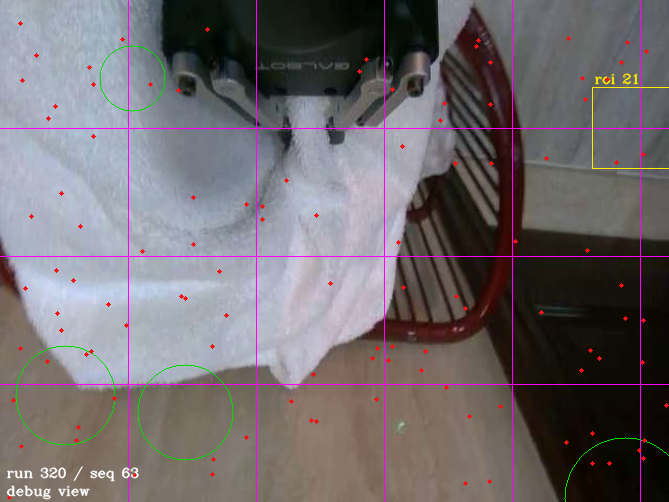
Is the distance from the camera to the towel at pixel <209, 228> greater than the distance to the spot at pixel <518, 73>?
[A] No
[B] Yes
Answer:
[A]
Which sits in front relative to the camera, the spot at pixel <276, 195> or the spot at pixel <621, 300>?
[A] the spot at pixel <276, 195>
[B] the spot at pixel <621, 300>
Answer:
[A]
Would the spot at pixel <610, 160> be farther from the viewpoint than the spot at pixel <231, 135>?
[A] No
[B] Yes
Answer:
[B]
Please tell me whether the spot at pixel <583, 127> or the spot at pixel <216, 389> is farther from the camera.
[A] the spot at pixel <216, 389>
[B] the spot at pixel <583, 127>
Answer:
[B]
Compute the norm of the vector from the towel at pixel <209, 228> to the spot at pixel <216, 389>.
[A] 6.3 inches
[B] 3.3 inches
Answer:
[A]
